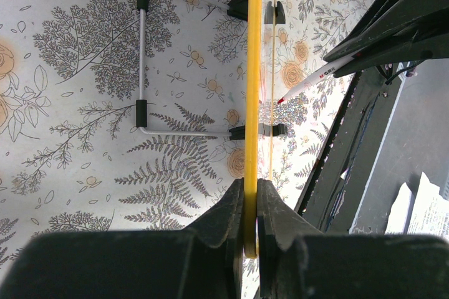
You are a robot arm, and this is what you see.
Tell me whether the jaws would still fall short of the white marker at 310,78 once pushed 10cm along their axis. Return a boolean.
True
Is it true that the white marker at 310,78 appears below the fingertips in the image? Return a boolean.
False
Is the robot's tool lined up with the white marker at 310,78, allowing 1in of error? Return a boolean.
False
